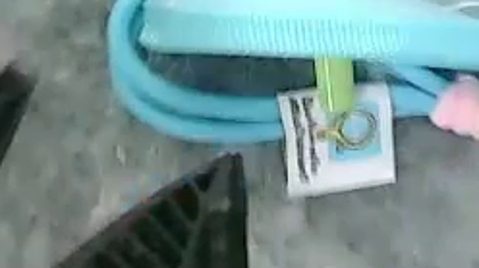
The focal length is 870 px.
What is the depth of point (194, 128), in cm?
23.2
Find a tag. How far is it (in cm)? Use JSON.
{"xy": [346, 155], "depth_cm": 24.0}
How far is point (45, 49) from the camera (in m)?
0.232
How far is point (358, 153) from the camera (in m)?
0.240
